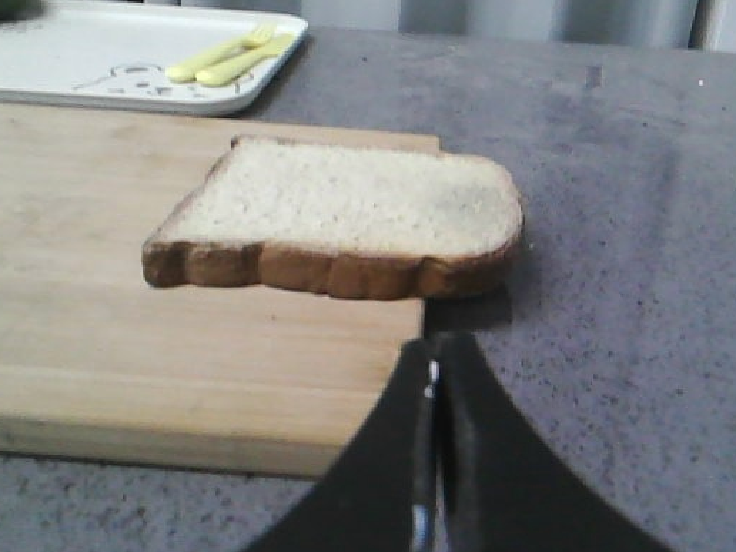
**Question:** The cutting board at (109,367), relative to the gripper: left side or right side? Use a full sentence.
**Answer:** To center on the cutting board at (109,367), the arm must translate left.

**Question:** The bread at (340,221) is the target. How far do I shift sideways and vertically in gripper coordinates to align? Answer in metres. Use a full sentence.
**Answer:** In the gripper's own frame, pointing the fingers straight at the bread at (340,221) calls for a shift of 0.041 m left and 0.035 m down.

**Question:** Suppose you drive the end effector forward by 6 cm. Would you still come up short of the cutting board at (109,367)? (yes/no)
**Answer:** Yes

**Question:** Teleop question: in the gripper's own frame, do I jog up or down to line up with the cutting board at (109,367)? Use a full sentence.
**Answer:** For pointing at the cutting board at (109,367), the required vertical shift in the end effector's frame is down.

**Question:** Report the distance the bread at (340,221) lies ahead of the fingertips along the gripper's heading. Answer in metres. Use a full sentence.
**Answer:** The gripper's remaining advance to be level with the bread at (340,221) is 0.158 m.

